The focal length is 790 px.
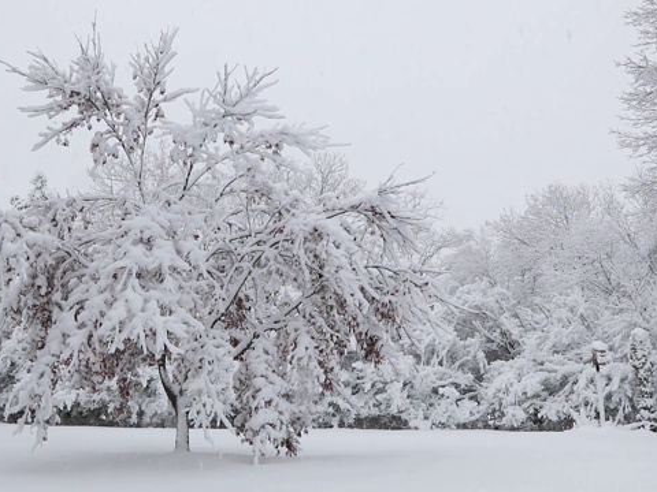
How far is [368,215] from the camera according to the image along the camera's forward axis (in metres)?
8.84

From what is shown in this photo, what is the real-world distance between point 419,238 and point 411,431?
13.2 meters

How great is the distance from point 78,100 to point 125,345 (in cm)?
289

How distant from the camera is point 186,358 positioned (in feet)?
26.3

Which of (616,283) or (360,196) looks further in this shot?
(616,283)

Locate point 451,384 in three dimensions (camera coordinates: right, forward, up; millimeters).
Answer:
(3091, 20189, -3513)

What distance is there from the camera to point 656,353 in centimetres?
1653

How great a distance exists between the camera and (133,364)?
901 cm

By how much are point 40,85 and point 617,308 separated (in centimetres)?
1436

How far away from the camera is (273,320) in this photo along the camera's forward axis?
9339 millimetres

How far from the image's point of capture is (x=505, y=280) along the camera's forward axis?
96.8 ft

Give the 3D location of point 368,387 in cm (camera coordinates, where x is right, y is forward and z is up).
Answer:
(96, 1890, -337)

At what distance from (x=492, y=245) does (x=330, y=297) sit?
23.4 m

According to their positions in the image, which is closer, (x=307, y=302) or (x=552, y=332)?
(x=307, y=302)

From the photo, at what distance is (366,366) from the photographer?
19.0 meters

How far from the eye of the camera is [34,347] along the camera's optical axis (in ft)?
28.1

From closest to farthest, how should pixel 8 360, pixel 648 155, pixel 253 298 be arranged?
pixel 253 298 < pixel 648 155 < pixel 8 360

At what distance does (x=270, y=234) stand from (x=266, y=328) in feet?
3.66

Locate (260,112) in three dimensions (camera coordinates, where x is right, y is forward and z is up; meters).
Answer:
(-0.76, 8.85, 1.50)

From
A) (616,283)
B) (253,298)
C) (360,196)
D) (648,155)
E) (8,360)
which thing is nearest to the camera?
(360,196)

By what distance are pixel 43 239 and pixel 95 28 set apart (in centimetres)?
278

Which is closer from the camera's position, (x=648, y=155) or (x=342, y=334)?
(x=342, y=334)

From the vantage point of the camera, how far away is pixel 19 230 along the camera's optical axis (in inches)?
299
